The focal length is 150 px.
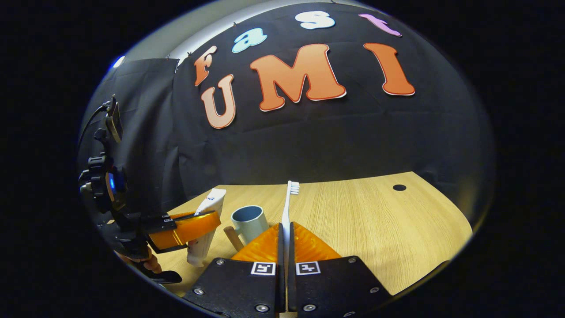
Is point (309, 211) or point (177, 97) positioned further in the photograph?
point (177, 97)

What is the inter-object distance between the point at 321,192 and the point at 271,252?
1.469 ft

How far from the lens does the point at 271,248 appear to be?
0.300 ft

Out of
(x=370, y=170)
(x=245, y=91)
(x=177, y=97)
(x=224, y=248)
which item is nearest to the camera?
(x=224, y=248)

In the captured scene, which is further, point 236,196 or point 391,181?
point 236,196

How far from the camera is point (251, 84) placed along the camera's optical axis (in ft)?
1.786

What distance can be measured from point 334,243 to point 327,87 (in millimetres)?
553

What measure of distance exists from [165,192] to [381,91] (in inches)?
55.65

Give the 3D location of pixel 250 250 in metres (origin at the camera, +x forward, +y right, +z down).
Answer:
(0.086, -0.026, 0.075)

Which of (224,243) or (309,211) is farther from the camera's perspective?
(309,211)

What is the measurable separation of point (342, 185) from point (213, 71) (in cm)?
96.6

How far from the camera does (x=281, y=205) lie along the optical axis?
47.1 cm

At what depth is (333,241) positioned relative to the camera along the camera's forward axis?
0.248 meters

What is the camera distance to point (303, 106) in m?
0.509

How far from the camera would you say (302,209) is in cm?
41.6

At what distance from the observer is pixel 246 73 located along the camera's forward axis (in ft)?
1.738

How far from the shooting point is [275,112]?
1.843ft

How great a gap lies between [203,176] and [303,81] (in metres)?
0.918

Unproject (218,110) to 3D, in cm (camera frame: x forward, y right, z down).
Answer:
(67.1, -36.0, -33.4)

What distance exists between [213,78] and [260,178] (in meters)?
0.722

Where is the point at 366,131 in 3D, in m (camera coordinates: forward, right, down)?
(0.455, 0.309, -0.137)

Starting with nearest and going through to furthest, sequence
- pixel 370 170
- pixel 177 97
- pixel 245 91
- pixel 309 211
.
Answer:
pixel 309 211 → pixel 370 170 → pixel 245 91 → pixel 177 97

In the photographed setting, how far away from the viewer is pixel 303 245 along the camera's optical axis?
0.095 meters
